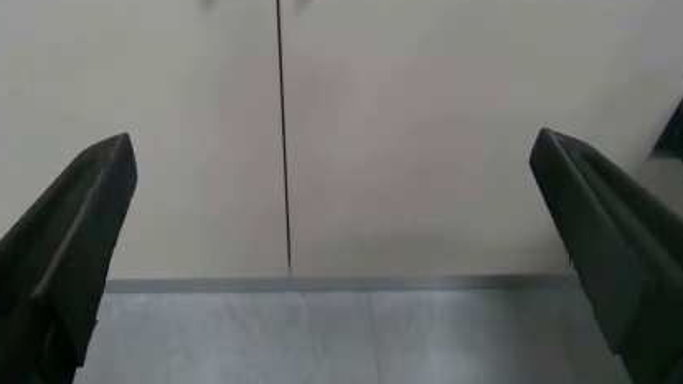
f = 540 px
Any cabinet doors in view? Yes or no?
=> Yes
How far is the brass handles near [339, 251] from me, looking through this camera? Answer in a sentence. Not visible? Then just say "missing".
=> missing
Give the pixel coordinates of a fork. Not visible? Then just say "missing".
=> missing
